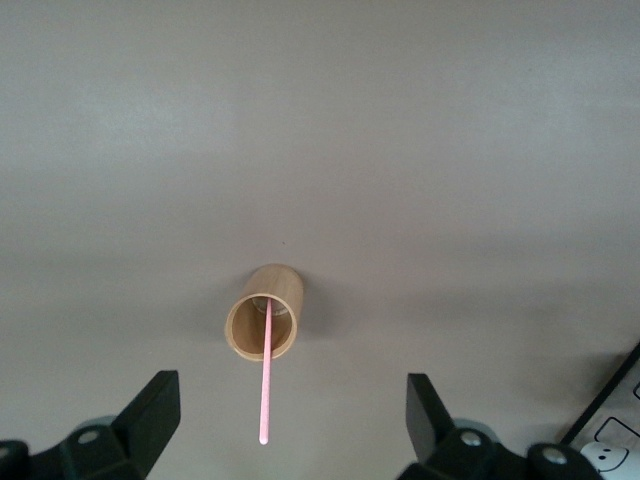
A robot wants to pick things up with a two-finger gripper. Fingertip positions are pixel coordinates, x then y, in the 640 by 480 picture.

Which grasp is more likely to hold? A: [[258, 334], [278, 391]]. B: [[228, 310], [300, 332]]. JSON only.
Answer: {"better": "B", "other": "finger_hits_object"}

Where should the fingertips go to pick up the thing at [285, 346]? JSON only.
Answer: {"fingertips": [[222, 324], [297, 345]]}

